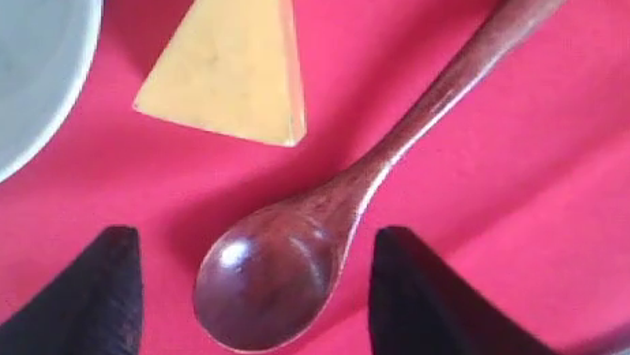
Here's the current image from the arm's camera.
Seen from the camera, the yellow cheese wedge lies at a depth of 7.5 inches.
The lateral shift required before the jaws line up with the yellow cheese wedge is 0.4 inches to the left.
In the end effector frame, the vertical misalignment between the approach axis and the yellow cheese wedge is 0.4 inches up.
